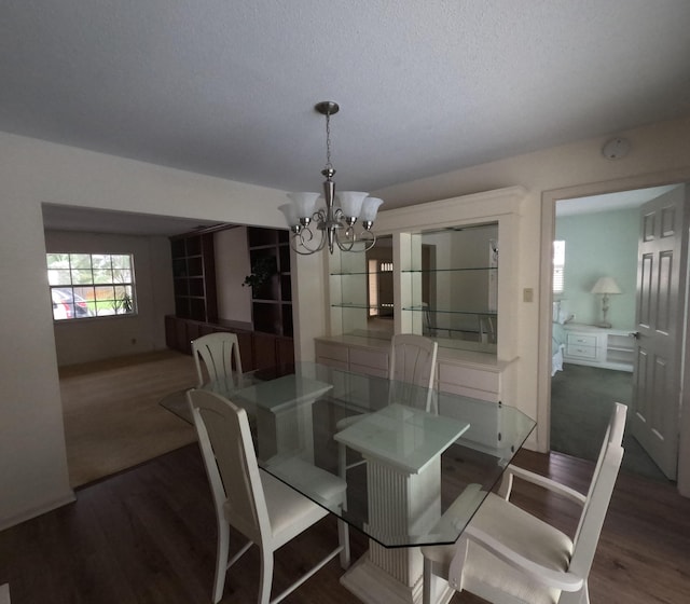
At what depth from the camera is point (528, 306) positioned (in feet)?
8.32

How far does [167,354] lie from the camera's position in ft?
20.6

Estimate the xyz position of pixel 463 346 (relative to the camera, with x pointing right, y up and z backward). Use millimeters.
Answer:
(1039, -394, -2893)

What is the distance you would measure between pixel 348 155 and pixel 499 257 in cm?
136

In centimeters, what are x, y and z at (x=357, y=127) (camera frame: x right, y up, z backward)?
(7, 103, -194)

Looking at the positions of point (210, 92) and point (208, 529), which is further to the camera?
point (208, 529)

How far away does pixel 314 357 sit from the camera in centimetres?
367

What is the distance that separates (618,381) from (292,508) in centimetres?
466

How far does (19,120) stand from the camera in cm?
175

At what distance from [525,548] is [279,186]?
310cm

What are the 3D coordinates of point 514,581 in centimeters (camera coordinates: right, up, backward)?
(56, -92, -108)

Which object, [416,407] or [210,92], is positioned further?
[416,407]

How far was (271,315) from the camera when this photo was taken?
498 centimetres

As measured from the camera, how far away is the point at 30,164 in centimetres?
198

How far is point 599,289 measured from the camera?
4.60 meters

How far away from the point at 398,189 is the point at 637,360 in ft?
8.35

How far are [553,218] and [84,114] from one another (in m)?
2.97

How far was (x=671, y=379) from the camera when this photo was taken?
2.19 m

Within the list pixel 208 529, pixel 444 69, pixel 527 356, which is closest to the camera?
pixel 444 69

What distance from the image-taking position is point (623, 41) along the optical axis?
4.11 ft

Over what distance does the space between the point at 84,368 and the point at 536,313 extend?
6.63 meters

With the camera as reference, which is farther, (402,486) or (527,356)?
(527,356)

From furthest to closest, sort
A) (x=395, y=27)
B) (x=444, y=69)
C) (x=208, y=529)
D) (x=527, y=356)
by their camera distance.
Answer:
(x=527, y=356) > (x=208, y=529) > (x=444, y=69) > (x=395, y=27)
